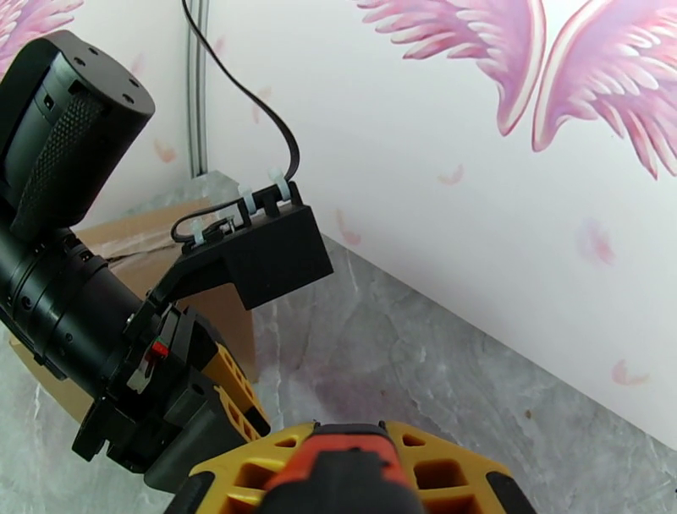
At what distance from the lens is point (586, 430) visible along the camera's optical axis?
0.357 m

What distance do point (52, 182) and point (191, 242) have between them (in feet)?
0.222

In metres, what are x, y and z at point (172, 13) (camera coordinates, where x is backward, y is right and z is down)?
(-0.483, -0.331, -0.460)

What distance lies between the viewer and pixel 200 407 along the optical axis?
0.122m

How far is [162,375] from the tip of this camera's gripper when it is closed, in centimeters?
8.0

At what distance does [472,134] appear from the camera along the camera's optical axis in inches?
14.85

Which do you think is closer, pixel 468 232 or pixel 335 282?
pixel 468 232

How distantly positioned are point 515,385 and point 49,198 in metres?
0.501

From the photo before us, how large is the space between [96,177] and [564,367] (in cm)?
53.8

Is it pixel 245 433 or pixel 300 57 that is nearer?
pixel 245 433

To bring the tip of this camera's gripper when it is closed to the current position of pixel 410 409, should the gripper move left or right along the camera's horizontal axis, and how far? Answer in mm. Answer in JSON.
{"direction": "right", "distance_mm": 70}

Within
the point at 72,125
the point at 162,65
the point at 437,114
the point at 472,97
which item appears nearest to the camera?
the point at 72,125

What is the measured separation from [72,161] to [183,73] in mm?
642

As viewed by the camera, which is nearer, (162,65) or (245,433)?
(245,433)

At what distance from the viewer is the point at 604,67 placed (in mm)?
242

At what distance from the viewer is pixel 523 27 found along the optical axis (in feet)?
0.912

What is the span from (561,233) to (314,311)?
1.075ft

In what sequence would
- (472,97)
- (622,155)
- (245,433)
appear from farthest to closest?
(472,97)
(622,155)
(245,433)

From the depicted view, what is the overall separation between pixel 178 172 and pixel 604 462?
3.088 ft

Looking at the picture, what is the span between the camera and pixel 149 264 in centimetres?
26.8

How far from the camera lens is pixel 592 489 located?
0.285 metres

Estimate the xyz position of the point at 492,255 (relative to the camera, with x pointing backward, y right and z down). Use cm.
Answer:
(-42.6, 18.4, -0.2)

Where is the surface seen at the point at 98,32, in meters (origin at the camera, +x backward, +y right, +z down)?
(-0.390, -0.431, -0.389)

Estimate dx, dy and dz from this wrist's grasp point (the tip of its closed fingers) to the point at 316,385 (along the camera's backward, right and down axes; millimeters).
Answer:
(-296, -36, 96)

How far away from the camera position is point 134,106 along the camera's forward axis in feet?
0.327

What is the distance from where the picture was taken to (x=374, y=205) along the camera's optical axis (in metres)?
0.512

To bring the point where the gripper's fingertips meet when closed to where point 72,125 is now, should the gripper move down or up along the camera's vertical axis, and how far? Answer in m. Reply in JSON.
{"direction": "up", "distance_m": 0.091}
